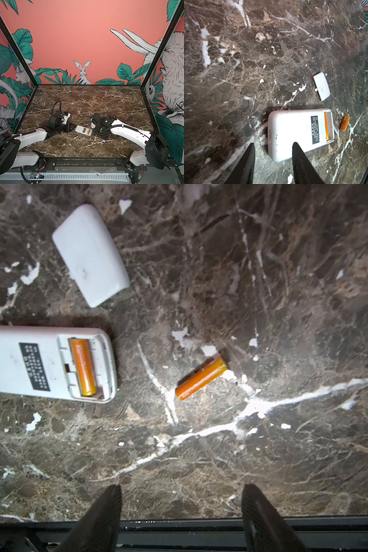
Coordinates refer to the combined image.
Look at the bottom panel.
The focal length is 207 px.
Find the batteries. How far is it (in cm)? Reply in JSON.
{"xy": [83, 367], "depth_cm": 15.6}
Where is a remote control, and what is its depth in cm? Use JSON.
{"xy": [17, 362], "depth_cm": 16.1}
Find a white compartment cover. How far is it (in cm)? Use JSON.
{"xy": [90, 254], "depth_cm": 13.2}
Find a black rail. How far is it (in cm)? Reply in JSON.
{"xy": [207, 531], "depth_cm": 21.8}
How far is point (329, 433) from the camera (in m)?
0.151
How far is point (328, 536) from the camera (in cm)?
18.5
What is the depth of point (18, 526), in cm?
30.1
